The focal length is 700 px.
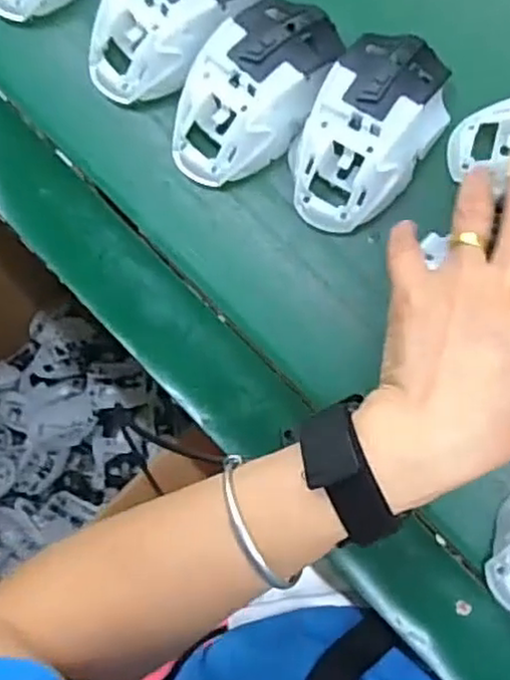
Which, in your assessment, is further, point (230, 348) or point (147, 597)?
point (230, 348)

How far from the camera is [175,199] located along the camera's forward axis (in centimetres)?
41.8

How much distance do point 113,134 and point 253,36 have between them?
10.1 cm

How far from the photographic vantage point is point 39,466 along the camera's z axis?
1.037 metres

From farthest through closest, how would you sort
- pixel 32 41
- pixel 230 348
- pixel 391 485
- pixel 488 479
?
pixel 32 41 > pixel 230 348 > pixel 488 479 > pixel 391 485

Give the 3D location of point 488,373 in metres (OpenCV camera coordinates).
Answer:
(0.096, 0.014, 0.279)

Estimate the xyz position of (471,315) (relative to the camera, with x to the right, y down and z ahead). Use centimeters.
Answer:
(9.1, -1.0, 28.6)

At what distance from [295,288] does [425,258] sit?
9.0cm

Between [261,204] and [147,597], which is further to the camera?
[261,204]

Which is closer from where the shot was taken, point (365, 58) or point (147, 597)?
point (147, 597)

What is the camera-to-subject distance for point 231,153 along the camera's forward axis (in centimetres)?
40.1

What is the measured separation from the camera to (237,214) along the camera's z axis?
1.351ft

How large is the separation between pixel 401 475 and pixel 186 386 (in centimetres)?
15.3

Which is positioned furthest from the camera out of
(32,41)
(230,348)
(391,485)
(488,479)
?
(32,41)

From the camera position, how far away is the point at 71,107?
441 millimetres

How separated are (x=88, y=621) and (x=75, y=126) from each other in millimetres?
289

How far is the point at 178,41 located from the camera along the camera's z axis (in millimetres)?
408

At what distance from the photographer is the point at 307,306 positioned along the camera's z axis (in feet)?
1.295

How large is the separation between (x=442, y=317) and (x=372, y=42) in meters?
0.189

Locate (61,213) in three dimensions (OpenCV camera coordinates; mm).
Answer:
(-109, -72, 424)

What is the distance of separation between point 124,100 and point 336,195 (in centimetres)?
13.7

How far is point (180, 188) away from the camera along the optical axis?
0.418 meters

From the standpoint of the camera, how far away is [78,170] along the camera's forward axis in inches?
16.96
